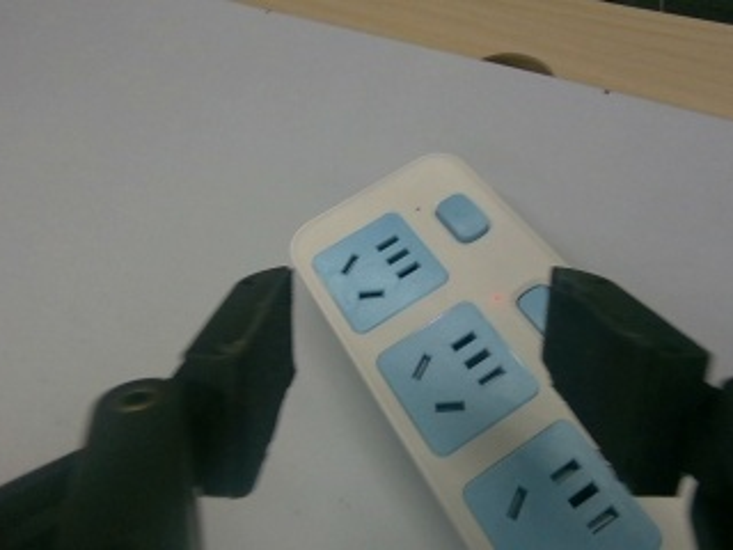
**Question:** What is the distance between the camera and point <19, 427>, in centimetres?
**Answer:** Roughly 18.9 centimetres.

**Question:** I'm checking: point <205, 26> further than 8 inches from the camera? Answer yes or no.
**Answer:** yes

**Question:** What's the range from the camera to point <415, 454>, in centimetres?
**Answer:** 13.1 centimetres, roughly.

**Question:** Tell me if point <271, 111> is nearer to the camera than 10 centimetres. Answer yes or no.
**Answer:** no

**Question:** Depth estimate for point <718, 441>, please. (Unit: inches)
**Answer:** 2.5 inches, roughly.

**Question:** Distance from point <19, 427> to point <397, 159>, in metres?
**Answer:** About 0.185 metres apart.

